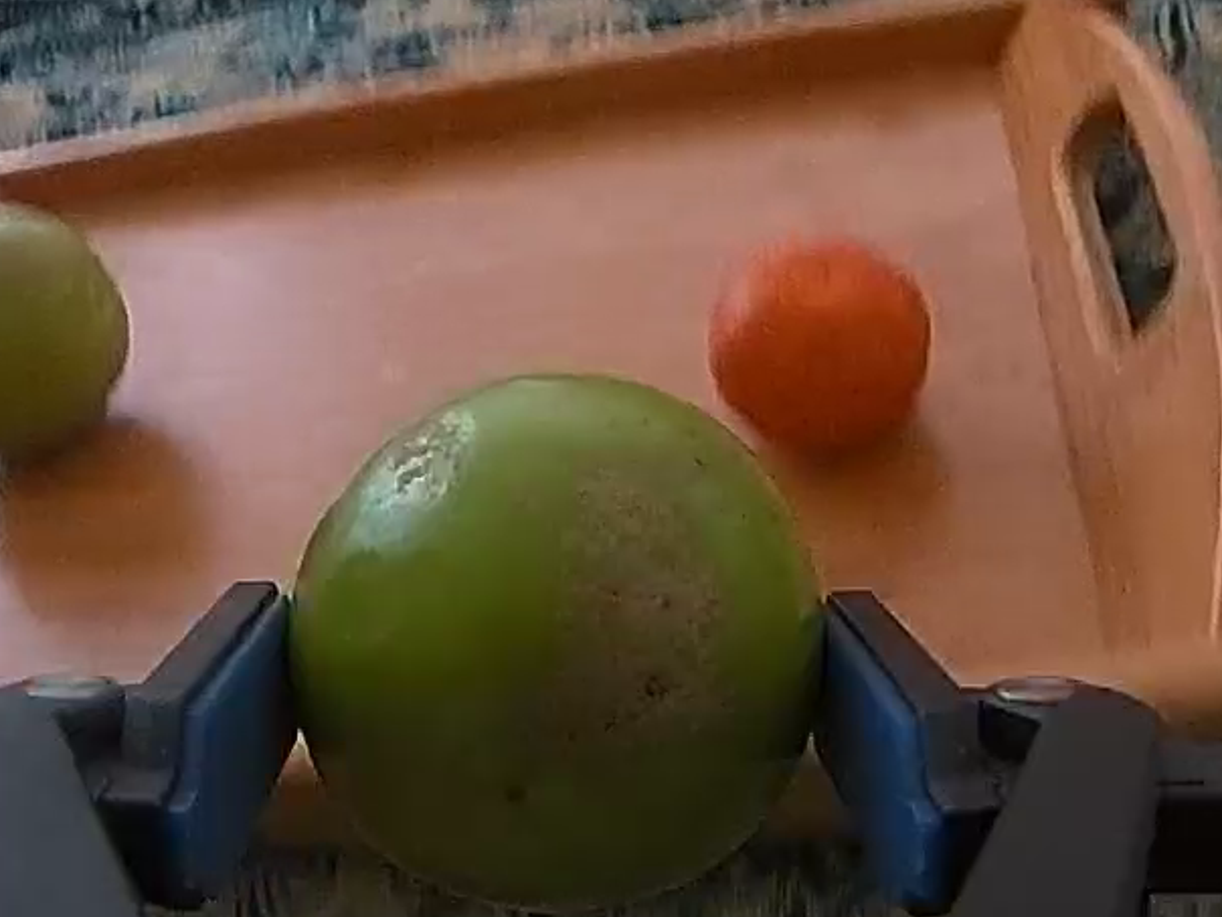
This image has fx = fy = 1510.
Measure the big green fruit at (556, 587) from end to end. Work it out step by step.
Actual size ~ 4.8 cm
Edge pixels: (556, 375), (556, 909)
Size in the image = 909 - 375 = 534 px
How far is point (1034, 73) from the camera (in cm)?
36.3
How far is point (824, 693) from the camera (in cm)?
12.5
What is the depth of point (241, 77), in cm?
54.0
